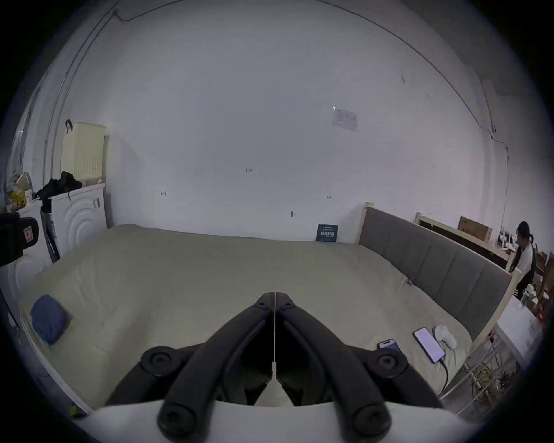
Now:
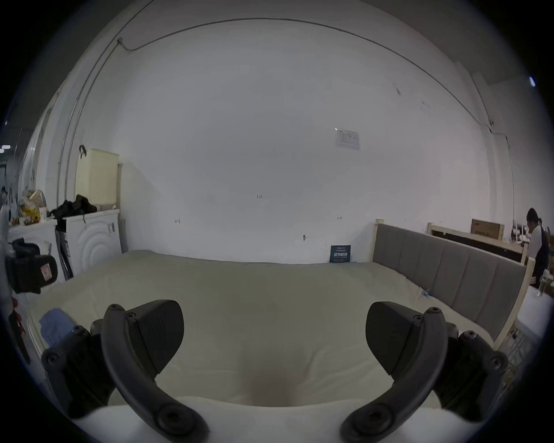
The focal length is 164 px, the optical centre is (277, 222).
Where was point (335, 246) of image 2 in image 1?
[323, 225]
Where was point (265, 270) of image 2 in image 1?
[251, 246]
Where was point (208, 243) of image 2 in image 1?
[194, 217]
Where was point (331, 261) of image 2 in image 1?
[318, 240]
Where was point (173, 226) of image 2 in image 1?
[160, 199]
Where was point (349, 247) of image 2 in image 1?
[336, 227]
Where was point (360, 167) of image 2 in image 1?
[355, 149]
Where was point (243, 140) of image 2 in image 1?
[235, 112]
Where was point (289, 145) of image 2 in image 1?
[284, 120]
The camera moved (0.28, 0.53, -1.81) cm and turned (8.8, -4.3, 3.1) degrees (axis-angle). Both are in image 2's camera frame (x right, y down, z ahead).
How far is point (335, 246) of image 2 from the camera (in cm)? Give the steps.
Same point in image 1: (323, 225)
Lens distortion: small
Corrected for the turn = (323, 225) rotated by (-8.8, 4.3, -3.1) degrees = (338, 248)
Disparity in x = 338 - 335 = 3 px, too small to triangulate
Depth: about 122.1 cm
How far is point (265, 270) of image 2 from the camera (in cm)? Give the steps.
Same point in image 1: (251, 246)
Lens distortion: small
Corrected for the turn = (251, 246) rotated by (-8.8, 4.3, -3.1) degrees = (265, 273)
Disparity in y = 273 - 270 = 3 px, too small to triangulate
Depth: about 100.2 cm
